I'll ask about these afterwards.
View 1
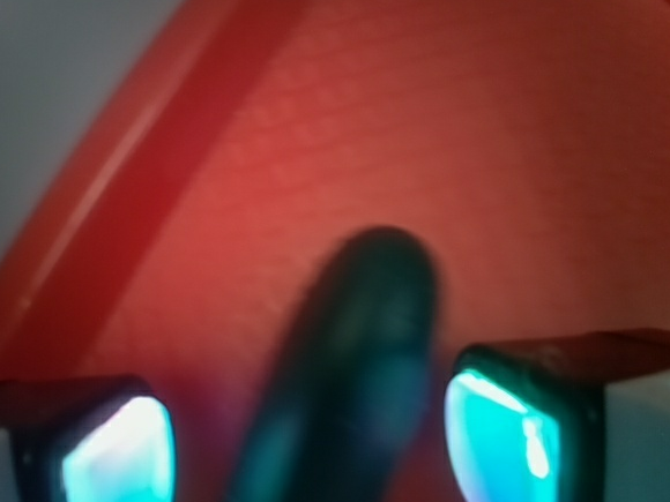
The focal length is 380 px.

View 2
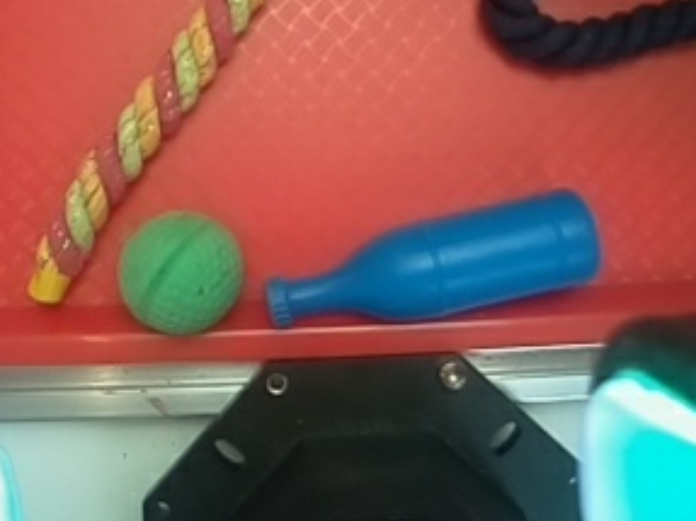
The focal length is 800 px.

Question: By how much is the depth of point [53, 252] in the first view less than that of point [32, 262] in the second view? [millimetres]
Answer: 195

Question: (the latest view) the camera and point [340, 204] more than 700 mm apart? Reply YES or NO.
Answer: NO.

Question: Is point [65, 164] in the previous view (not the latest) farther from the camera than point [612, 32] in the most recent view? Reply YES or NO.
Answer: NO.

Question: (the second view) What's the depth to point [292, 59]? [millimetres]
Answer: 284

